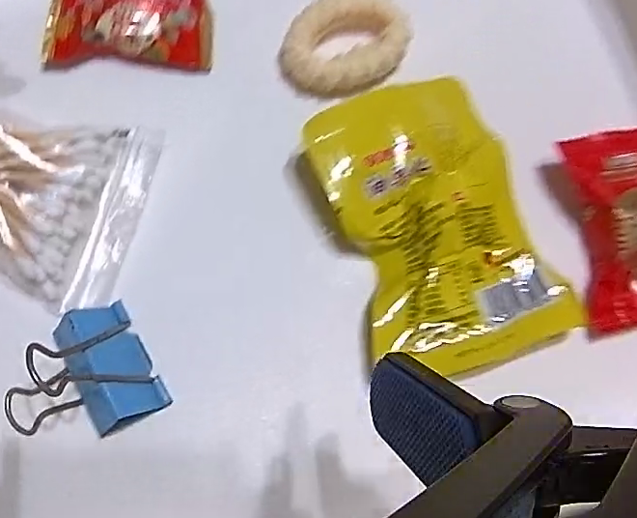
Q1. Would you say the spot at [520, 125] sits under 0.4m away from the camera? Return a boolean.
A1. true

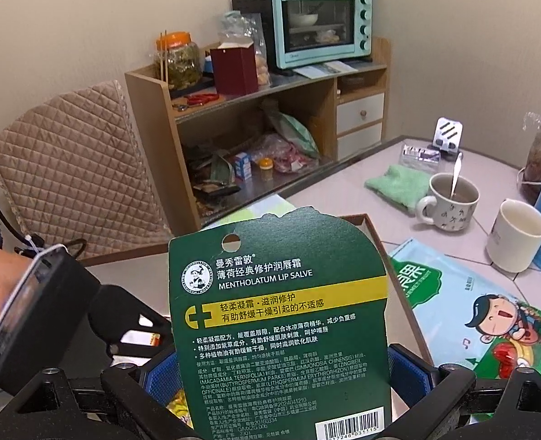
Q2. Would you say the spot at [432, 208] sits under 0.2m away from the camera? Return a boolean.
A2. false

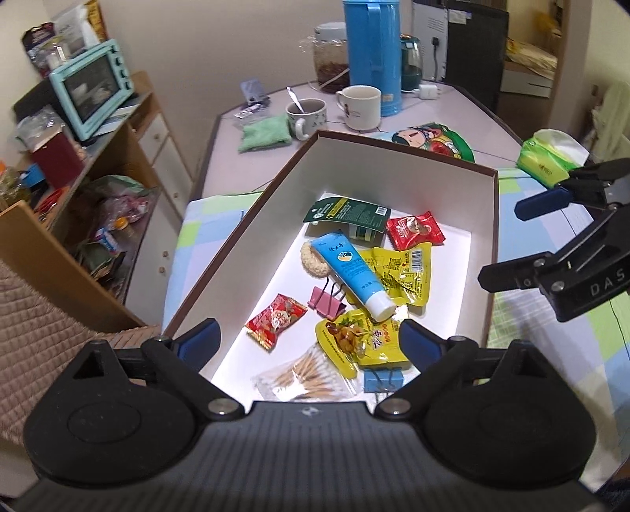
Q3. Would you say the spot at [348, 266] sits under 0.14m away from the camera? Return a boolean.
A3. false

